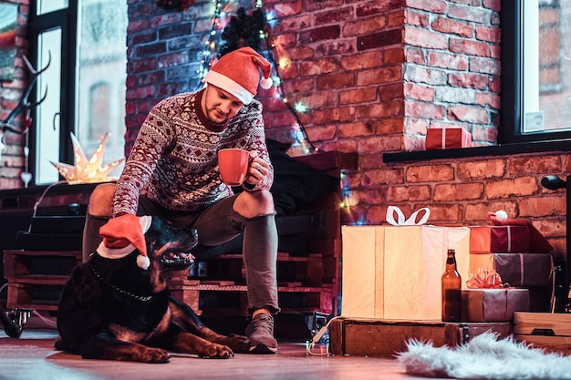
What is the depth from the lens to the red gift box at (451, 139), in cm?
426.6
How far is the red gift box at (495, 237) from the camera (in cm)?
379.3
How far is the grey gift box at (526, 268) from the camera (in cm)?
377.0
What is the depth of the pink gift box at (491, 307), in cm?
339.5
